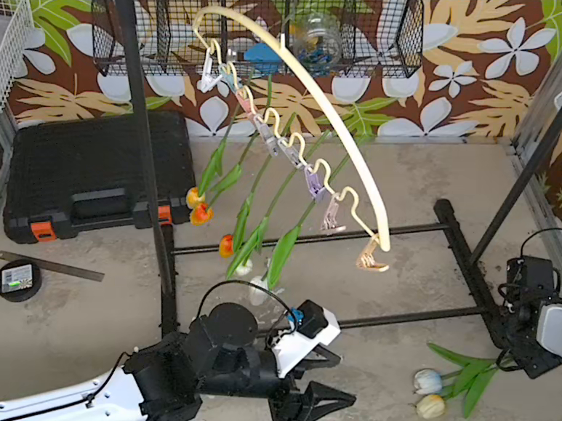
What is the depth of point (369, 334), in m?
0.941
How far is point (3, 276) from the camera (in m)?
0.983
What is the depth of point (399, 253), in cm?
104.8
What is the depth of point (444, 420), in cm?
84.5
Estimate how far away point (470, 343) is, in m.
0.930
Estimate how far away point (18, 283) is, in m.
0.975
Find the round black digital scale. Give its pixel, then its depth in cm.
(17, 281), 97.7 cm
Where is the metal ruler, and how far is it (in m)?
(62, 269), 1.018 m
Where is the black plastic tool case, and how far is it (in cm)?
(72, 173), 106.8 cm
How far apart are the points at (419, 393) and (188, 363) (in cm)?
46.1
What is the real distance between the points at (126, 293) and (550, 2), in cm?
96.4
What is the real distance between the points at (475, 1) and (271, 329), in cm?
76.3
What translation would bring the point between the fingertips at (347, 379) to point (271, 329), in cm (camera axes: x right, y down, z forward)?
-10.1, -8.2, -6.7
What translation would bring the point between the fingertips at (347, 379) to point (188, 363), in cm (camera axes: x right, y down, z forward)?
-19.4, -5.1, -9.4
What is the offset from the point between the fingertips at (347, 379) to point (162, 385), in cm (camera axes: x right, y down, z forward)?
-22.2, -2.9, -10.3
